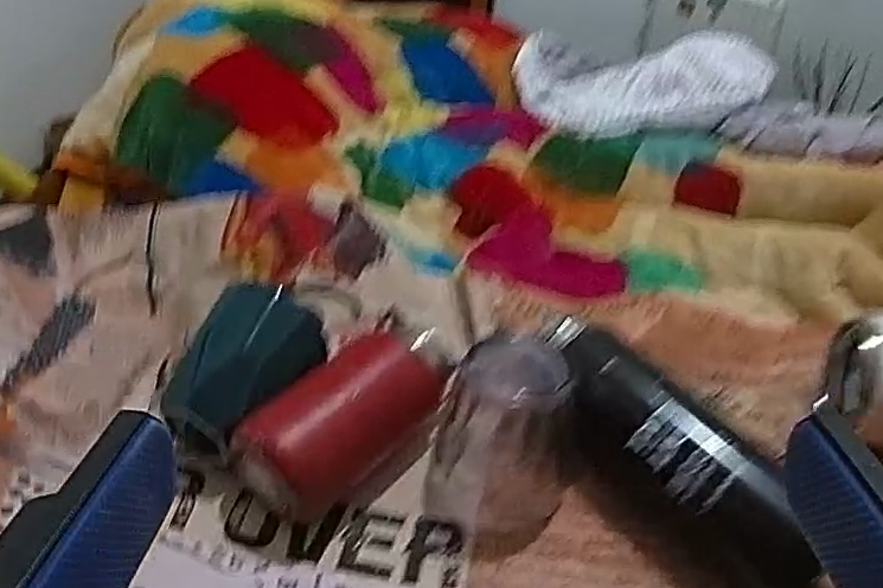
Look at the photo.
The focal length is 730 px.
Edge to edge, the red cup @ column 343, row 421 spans 0.060 metres.
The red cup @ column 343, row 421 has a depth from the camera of 0.345 metres.
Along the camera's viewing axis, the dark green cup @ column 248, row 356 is 0.359 metres out.
